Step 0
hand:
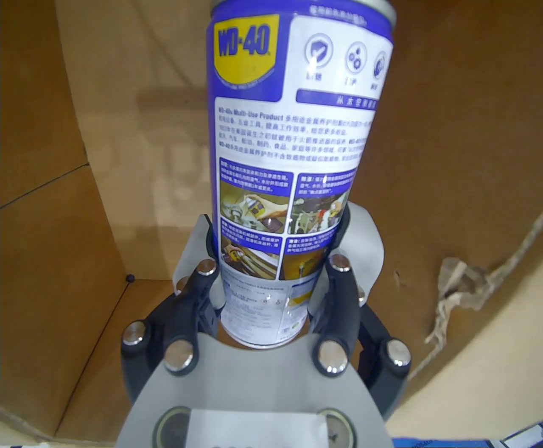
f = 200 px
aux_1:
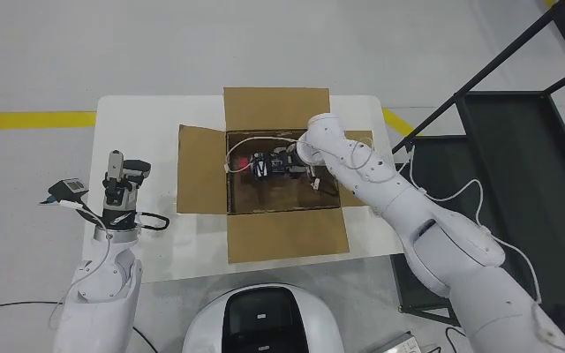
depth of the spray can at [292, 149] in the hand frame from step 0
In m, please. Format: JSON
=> {"answer_m": 0.063}
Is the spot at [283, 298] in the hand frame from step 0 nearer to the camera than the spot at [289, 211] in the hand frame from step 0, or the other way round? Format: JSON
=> {"answer": "spot at [289, 211] in the hand frame from step 0"}
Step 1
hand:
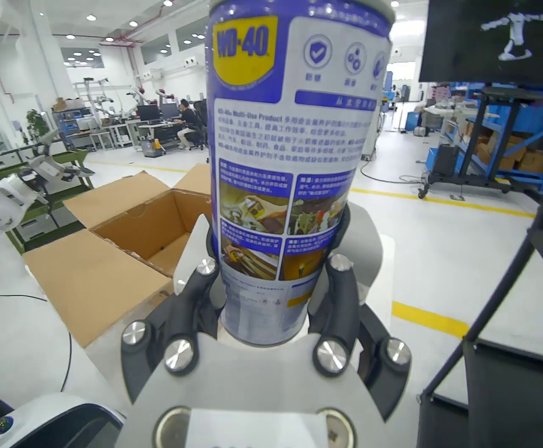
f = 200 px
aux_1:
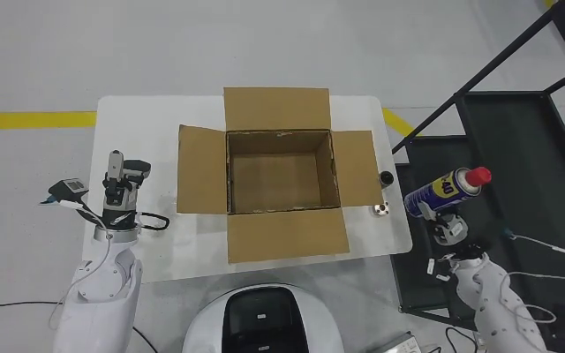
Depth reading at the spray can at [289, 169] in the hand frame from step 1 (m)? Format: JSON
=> {"answer_m": 0.067}
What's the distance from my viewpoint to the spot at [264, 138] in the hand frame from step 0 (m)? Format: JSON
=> {"answer_m": 0.063}
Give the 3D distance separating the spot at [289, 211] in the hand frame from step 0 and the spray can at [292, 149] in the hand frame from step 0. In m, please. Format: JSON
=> {"answer_m": 0.022}
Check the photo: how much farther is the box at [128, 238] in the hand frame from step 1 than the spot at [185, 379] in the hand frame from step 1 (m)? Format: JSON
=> {"answer_m": 0.448}
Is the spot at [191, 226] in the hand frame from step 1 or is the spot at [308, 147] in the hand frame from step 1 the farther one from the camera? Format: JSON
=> {"answer": "spot at [191, 226] in the hand frame from step 1"}
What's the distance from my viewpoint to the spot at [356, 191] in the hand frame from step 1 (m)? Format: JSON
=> {"answer_m": 2.211}
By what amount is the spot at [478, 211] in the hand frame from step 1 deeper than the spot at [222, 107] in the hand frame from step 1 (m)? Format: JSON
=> {"answer_m": 1.571}
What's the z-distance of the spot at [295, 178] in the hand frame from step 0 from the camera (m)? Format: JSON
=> {"answer_m": 0.068}
